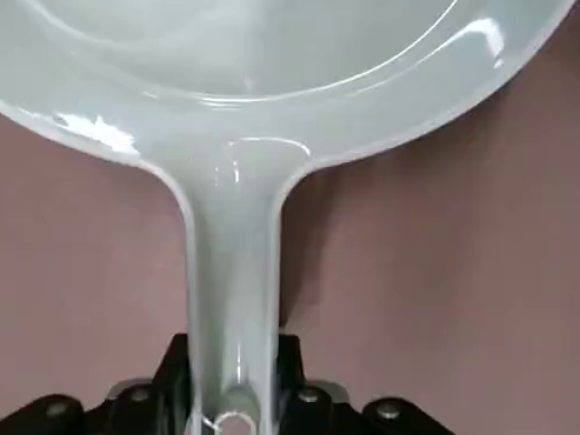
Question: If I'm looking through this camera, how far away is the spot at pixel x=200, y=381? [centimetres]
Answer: Around 13.7 cm

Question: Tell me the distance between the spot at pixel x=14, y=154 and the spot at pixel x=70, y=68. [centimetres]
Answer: Around 6.2 cm

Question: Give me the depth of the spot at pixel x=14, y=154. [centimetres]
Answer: Around 19.1 cm

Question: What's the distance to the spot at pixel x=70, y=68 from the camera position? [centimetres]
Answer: Around 15.4 cm

